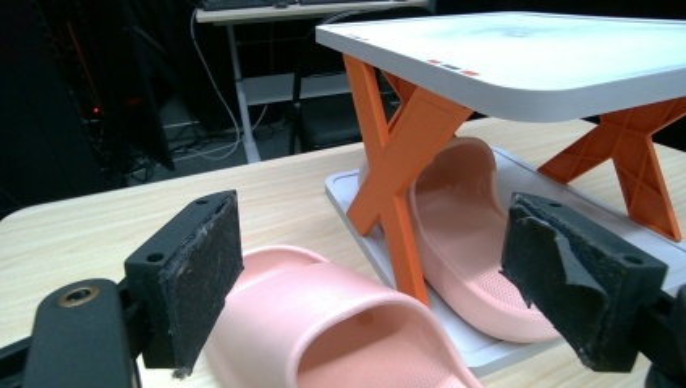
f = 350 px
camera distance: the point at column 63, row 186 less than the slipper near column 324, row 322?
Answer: no
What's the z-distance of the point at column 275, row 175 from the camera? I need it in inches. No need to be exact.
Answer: 17 inches
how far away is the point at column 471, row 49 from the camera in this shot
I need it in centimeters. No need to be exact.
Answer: 20 centimeters
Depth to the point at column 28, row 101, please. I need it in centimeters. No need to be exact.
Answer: 120 centimeters
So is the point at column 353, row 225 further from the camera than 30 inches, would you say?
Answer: no
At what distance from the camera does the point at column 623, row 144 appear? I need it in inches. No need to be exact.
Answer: 12 inches
